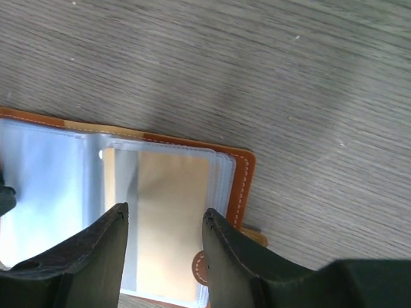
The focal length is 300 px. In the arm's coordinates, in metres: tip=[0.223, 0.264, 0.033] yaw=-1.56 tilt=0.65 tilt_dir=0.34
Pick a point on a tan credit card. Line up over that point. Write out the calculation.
Tan credit card: at (172, 186)
Where the gripper would land: (169, 205)
Error right in the picture ≈ 0.002 m
Error up in the picture ≈ 0.011 m
Picture right, in the arm's axes = (cos(yaw), sin(yaw)) = (cos(-1.56), sin(-1.56)) = (0.011, -1.000)
Picture up, in the arm's axes = (-sin(yaw), cos(yaw)) = (1.000, 0.011)
Move = error right · picture right + error up · picture up = 0.002 · (0.011, -1.000) + 0.011 · (1.000, 0.011) = (0.011, -0.002) m
Goal = tip + move = (0.223, 0.264) + (0.011, -0.002) = (0.234, 0.262) m
Distance to move = √(0.011² + (-0.002)²) = 0.011 m
Lined up before moving (within 0.02 m)? 0.011 < 0.02, so yes
